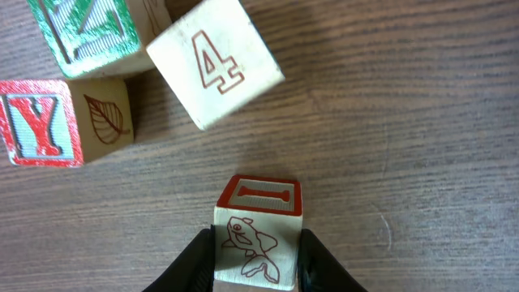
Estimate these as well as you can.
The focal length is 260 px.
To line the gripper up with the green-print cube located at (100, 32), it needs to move 4.6 centimetres left.
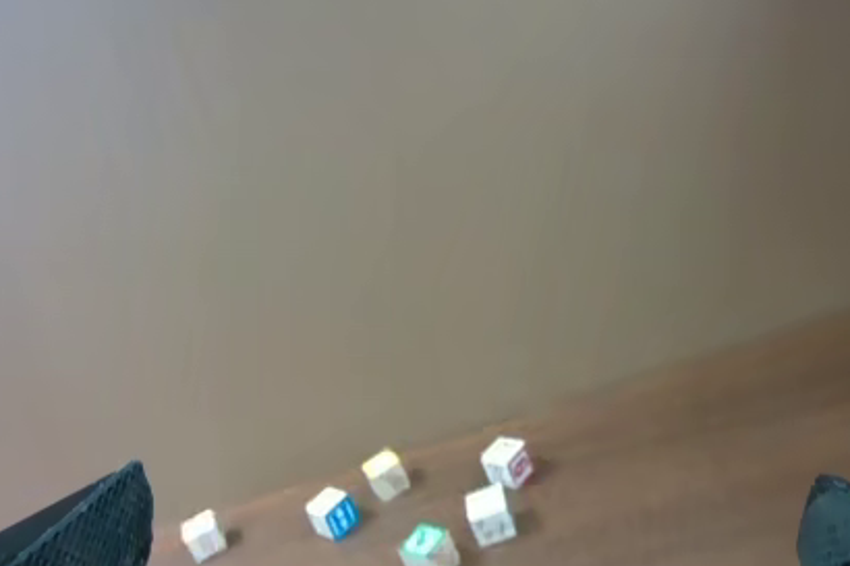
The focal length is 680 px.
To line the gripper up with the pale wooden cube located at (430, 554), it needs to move 3.5 centimetres left.
